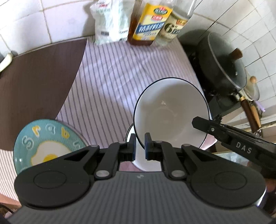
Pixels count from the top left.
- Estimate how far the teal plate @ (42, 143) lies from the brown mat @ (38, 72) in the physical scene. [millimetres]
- 186 mm.
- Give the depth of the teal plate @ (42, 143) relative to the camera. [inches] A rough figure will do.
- 8 in.
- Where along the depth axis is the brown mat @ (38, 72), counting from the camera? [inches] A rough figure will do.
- 10 in.
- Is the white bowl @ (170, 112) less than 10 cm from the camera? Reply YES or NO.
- NO.
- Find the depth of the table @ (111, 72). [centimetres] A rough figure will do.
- 32 cm.
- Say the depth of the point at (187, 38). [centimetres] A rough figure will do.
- 48 cm.
